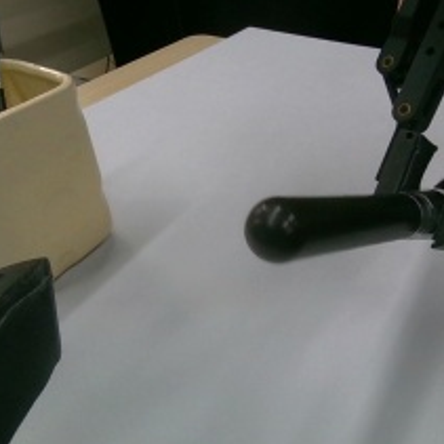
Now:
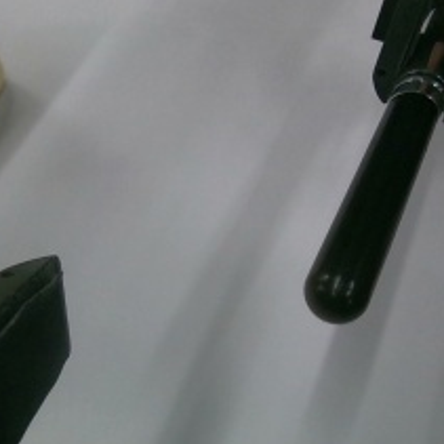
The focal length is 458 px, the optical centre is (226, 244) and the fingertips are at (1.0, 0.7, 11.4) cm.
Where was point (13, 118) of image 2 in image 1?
[110, 258]
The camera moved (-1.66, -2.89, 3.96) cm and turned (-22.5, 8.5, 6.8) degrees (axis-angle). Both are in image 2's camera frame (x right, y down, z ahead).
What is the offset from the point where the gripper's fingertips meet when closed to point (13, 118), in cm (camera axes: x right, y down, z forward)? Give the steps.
Same point in image 1: (110, 258)
Lens distortion: small
With the camera's turn undone = (110, 258) rotated by (22.5, -8.5, -6.8) degrees = (15, 87)
Shift in y = 87 − 118 = -31 px
Pixels from centre = 87 − 244 = -157 px
Depth = (focal length × move down − pixels from centre × move ahead) / shift = (458 × (-2.89) − (-157) × 3.96) / (-31) = (-1323.62 − (-621.72)) / (-31) = -701.9 / (-31) = 22.6 cm
Right of the camera = (x − centre x) × depth / focal length = (13 − 226) × 22.6 / 458 = -10.5 cm
Down from the camera = (y − centre y) × depth / focal length = (118 − 244) × 22.6 / 458 = -6.2 cm
Offset = (right, down, depth) − fingertips = (-10.5, -6.2, 22.6) − (1.0, 0.7, 11.4) = (-11.5, -6.9, 11.2) cm
If I closed now, would that point be between the fingertips? no
